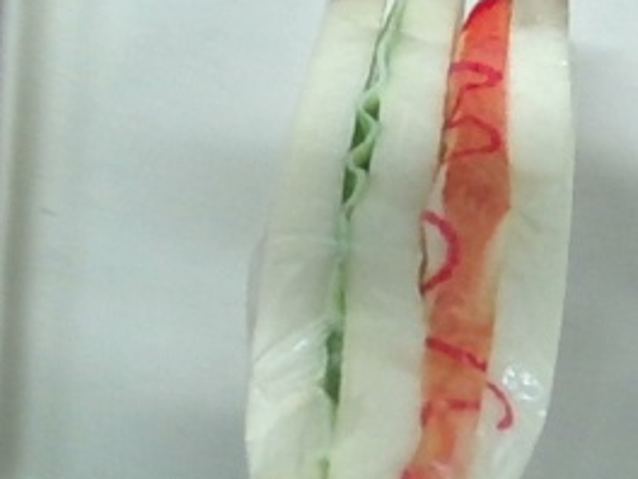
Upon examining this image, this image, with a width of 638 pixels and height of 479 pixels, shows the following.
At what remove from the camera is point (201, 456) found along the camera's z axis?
0.924ft

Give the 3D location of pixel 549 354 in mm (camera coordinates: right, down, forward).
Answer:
(36, 18, 142)

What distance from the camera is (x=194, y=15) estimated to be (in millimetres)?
249

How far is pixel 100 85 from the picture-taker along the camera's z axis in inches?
10.11

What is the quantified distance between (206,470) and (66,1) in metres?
0.136

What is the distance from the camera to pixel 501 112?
16.1 centimetres

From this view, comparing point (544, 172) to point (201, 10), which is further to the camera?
point (201, 10)

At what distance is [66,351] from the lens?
278mm

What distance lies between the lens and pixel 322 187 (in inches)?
6.22

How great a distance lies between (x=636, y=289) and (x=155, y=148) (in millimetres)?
136

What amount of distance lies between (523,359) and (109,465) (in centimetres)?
17.8

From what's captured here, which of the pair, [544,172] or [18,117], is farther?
[18,117]

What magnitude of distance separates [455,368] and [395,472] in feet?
0.059

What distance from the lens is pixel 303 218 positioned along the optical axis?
0.156m

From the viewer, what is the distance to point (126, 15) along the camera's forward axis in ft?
0.824

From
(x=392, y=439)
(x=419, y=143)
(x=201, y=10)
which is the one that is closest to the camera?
(x=392, y=439)

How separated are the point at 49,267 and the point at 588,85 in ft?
0.509

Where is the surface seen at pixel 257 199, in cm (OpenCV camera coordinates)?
(-1.6, -1.1, 26.0)

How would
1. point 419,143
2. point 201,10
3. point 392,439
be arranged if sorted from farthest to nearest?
point 201,10 > point 419,143 > point 392,439

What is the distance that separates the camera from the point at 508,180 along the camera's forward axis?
0.503 feet

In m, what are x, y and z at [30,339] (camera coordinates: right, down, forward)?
(-0.080, 0.028, 0.278)

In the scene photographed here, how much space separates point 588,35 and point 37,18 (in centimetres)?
14.1

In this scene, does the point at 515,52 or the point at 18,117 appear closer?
the point at 515,52
